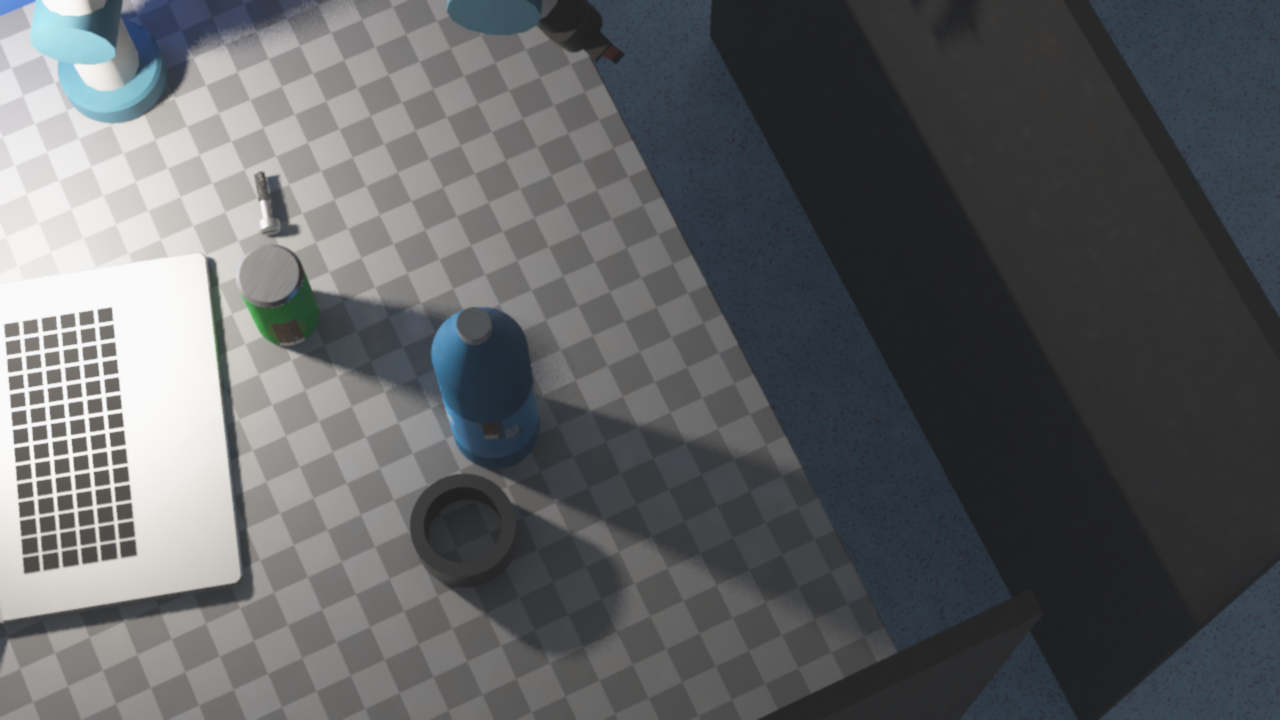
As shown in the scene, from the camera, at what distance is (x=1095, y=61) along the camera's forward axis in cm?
195.2

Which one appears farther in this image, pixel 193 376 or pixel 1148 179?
pixel 193 376

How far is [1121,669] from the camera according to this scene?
2.670m

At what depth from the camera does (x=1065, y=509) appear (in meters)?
2.608

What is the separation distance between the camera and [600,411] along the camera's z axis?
2.254 m

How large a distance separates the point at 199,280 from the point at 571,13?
1.632ft

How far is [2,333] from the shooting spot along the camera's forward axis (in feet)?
7.447

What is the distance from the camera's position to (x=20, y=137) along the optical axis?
2.353 metres

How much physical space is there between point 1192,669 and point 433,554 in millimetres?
1268

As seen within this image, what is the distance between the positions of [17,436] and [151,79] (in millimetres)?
399

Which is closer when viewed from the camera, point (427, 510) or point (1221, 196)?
point (427, 510)

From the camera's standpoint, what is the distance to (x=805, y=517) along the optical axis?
2.218 metres

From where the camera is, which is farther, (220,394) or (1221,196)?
(1221,196)

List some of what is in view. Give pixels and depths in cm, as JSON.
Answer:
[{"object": "bottle", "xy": [487, 386], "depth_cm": 200.5}, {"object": "bolt", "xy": [265, 207], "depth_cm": 230.8}]

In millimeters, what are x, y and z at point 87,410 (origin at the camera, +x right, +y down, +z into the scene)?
(-554, 51, 2242)

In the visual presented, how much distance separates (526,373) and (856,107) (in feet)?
2.736

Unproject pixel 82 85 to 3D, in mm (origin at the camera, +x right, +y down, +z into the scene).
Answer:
(-582, -287, 2333)

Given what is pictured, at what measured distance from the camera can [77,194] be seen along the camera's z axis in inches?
91.80
